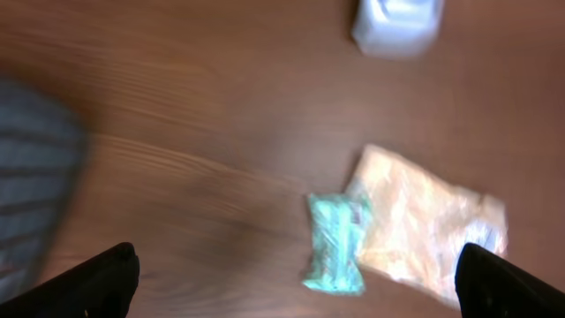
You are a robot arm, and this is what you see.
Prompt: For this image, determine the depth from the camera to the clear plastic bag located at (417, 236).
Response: 36.5cm

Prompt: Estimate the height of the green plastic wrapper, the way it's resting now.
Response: 4.0cm

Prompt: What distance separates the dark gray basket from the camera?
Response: 35.0cm

